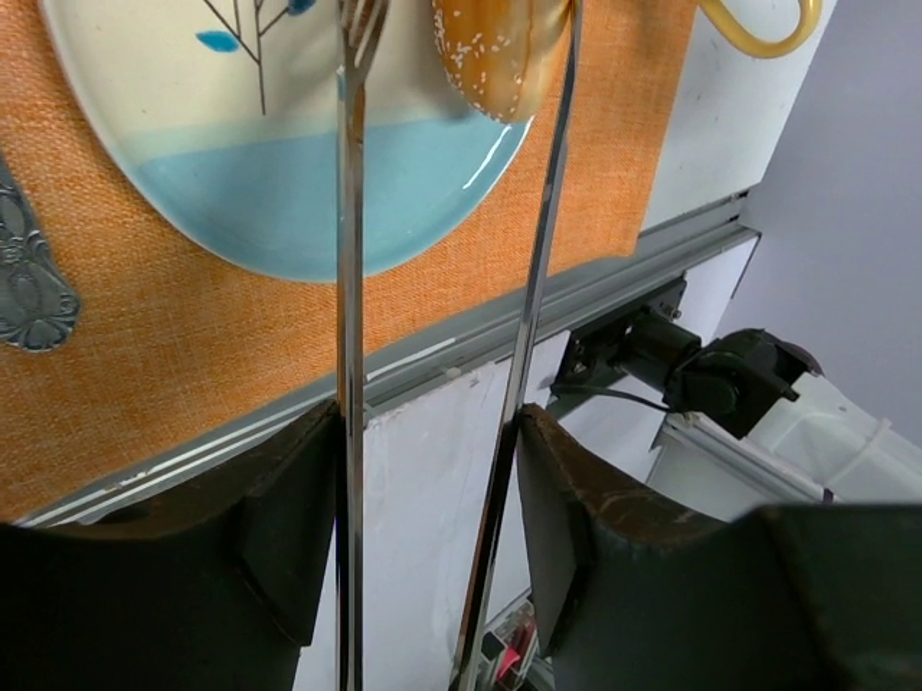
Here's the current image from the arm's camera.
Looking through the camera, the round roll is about 0.195 m away.
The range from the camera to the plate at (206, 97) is 0.175 m.
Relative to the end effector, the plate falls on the left.
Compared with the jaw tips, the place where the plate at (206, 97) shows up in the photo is higher.
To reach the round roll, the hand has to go right.
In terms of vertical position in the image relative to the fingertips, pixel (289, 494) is further down.
